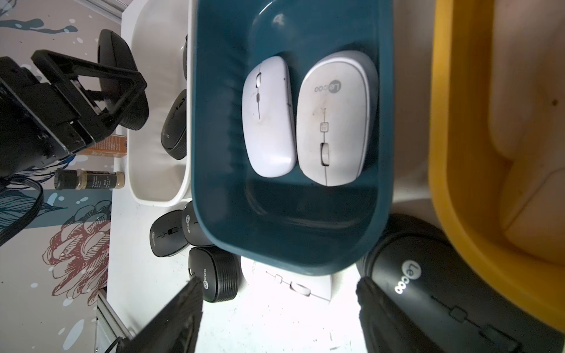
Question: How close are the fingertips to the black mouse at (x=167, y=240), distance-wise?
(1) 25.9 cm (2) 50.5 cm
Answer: (1)

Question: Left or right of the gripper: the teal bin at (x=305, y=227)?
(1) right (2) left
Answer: (1)

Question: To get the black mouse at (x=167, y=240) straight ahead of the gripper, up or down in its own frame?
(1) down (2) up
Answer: (1)

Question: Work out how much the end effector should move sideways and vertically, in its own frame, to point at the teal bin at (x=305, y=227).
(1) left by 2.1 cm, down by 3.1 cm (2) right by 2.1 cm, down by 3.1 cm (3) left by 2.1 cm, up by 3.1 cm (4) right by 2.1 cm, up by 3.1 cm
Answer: (2)

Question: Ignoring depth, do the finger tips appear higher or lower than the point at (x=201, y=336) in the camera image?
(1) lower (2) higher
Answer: (2)

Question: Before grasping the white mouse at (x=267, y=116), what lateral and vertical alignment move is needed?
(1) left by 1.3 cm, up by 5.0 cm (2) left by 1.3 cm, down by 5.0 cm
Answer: (1)

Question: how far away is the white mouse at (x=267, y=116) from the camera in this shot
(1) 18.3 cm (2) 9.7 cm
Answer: (1)

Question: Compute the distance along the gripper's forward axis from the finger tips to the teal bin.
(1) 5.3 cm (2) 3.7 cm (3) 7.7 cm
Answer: (3)

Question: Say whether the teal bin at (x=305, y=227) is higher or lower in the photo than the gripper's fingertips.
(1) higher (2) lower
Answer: (1)

